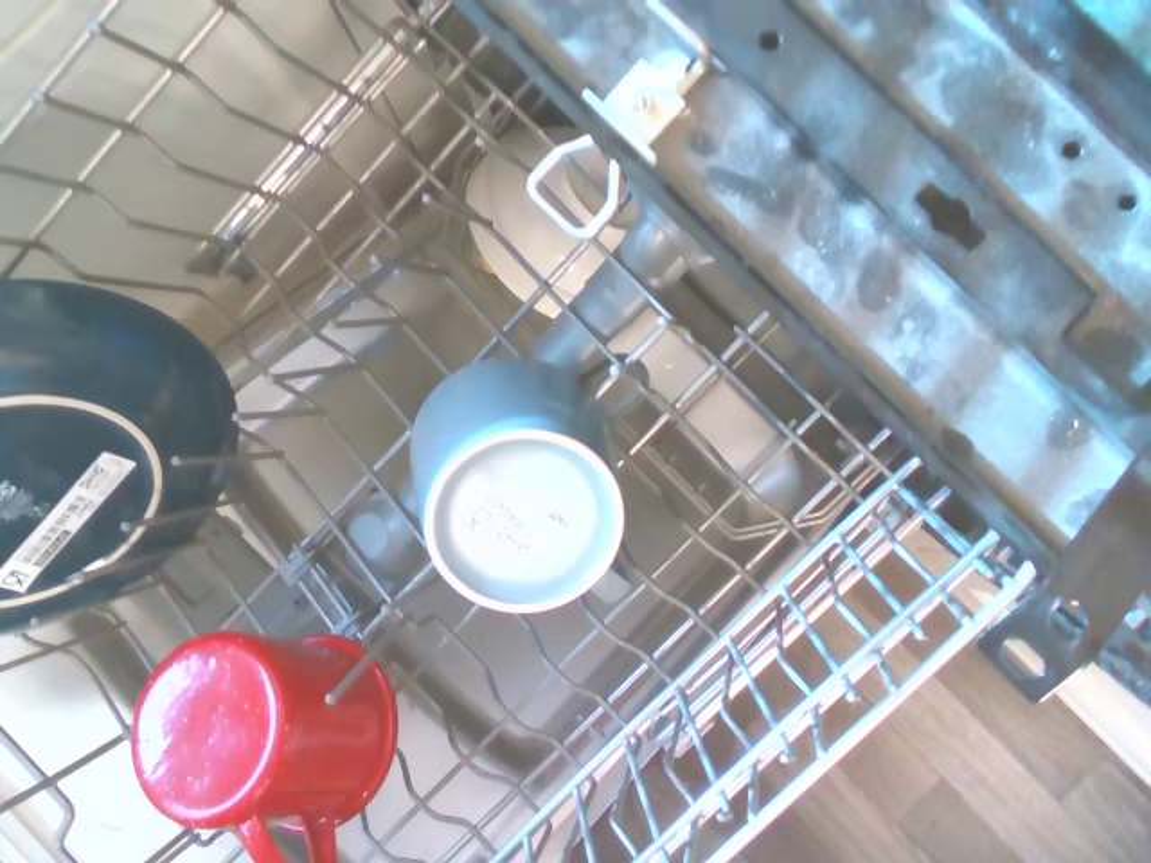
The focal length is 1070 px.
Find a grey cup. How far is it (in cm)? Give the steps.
Position in the image: (518, 506)
Endpoints: (482, 360), (545, 609)
Size in the image = sqrt((545 - 482)**2 + (609 - 360)**2) = 257 px
True size ~ 11.0 cm
Distance from the camera = focal length * true size / size in the image = 1070 * 11.0 / 257 = 45.8 cm
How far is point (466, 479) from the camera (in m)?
0.418
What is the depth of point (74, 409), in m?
0.461
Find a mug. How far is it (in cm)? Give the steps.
Position in the image: (261, 729)
Endpoints: (131, 743), (393, 753)
Size in the image = sqrt((393 - 131)**2 + (753 - 743)**2) = 262 px
True size ~ 11.3 cm
Distance from the camera = focal length * true size / size in the image = 1070 * 11.3 / 262 = 46.1 cm
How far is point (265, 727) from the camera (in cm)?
43.7
